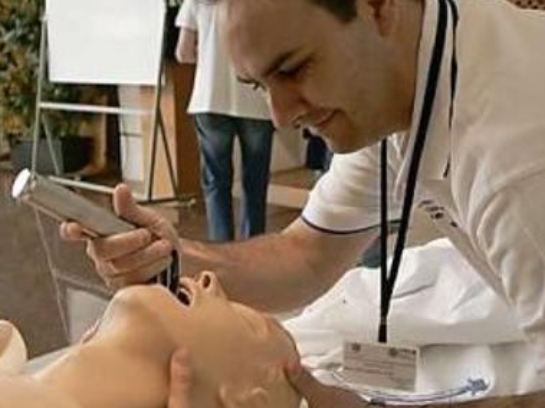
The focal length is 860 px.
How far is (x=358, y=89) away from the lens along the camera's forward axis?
3.33 feet

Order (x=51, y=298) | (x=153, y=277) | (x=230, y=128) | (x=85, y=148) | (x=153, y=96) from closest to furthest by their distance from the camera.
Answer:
(x=153, y=277) → (x=51, y=298) → (x=230, y=128) → (x=153, y=96) → (x=85, y=148)

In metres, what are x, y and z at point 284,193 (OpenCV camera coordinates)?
(0.06, -0.05, 4.39)

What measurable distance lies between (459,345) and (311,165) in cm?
342

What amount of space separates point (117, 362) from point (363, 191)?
0.59 metres

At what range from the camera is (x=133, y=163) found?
539 centimetres

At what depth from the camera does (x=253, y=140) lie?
3.41 m

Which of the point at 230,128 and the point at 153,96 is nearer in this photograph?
the point at 230,128

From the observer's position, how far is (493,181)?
0.86 m

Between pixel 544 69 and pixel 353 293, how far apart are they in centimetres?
68

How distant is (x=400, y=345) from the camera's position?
1279mm

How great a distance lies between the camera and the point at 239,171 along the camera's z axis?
3879 mm

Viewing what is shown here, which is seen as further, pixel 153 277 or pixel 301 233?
pixel 301 233

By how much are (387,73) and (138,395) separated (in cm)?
47

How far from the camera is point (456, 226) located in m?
1.06

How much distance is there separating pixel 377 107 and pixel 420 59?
0.25 feet

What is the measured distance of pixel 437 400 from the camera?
1156 mm

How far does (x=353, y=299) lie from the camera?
1.49 metres

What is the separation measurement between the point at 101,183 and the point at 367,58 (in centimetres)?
454

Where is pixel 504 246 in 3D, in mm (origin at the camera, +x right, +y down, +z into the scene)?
(230, 43, 869)

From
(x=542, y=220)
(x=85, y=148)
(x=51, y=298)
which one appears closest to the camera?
(x=542, y=220)

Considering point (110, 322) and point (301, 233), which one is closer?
point (110, 322)

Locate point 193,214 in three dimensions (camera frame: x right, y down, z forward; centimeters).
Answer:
(-39, 5, 421)
